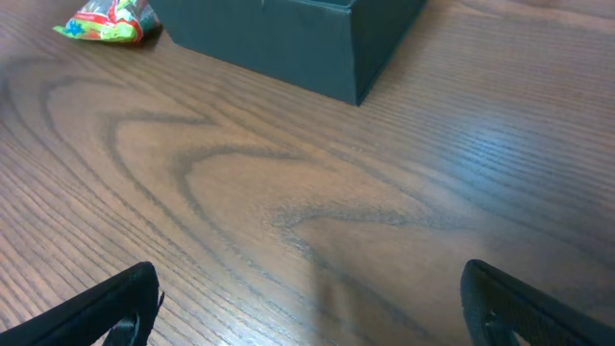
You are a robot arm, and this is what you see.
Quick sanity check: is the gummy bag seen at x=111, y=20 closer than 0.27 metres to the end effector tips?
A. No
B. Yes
A. No
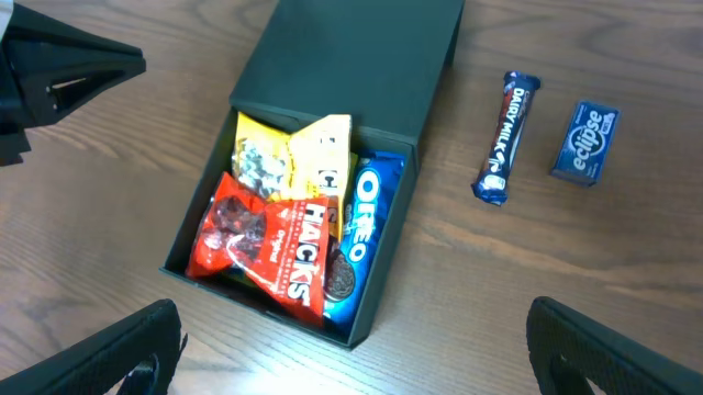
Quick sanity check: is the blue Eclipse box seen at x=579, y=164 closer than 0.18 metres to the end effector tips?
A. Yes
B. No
B. No
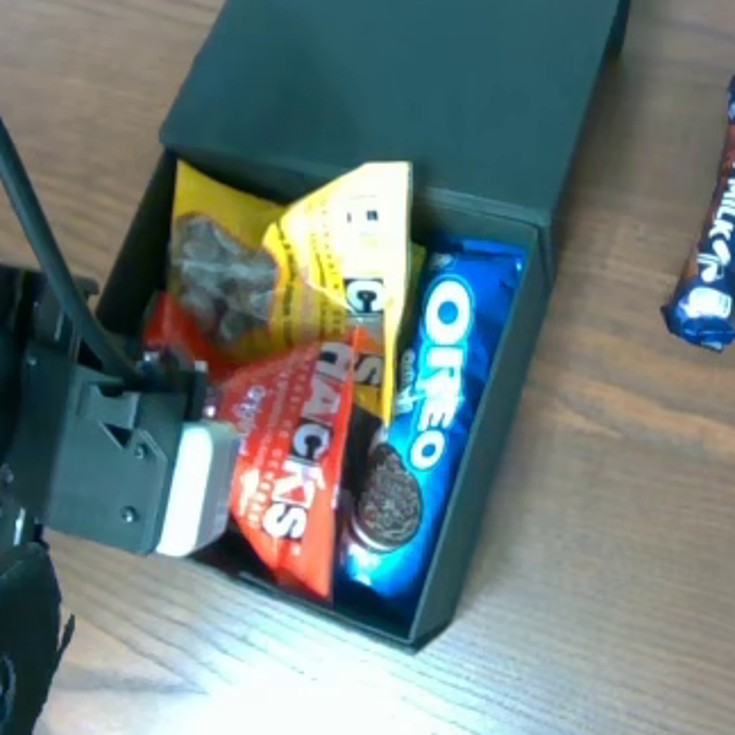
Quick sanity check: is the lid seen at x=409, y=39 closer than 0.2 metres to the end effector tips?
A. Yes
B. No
B. No
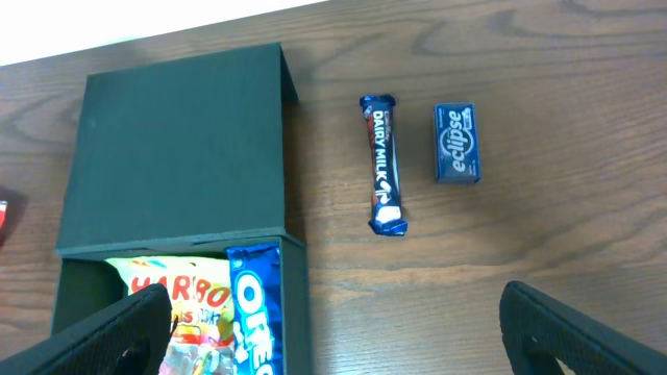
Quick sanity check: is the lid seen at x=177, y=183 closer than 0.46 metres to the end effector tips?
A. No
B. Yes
B. Yes
